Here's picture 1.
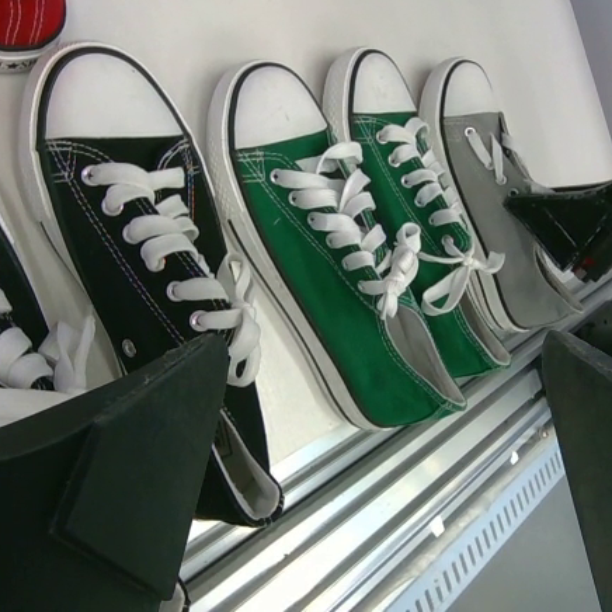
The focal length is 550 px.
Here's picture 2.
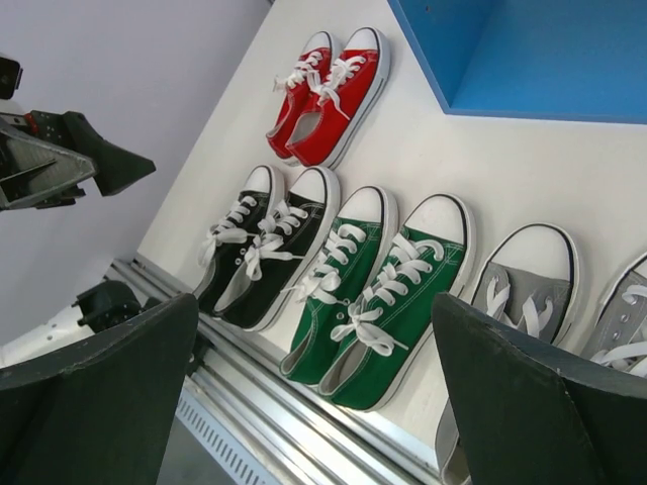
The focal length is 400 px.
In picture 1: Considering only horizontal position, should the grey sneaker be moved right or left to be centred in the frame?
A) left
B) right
A) left

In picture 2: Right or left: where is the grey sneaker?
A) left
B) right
B) right

